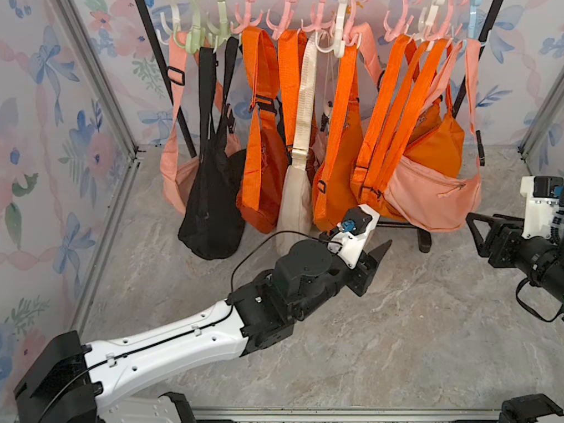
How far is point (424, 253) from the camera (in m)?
1.018
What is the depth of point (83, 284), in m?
1.014
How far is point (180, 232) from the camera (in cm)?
91.0
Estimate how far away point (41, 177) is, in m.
0.855
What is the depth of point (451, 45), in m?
0.732
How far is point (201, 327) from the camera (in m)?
0.503
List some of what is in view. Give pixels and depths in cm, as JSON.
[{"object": "black crossbody bag", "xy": [211, 215], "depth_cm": 84.3}]
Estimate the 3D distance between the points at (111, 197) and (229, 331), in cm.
82.3
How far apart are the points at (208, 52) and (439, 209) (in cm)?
60.8
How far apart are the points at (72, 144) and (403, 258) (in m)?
0.834
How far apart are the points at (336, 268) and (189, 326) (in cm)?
22.4
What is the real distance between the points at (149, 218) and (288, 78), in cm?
55.0
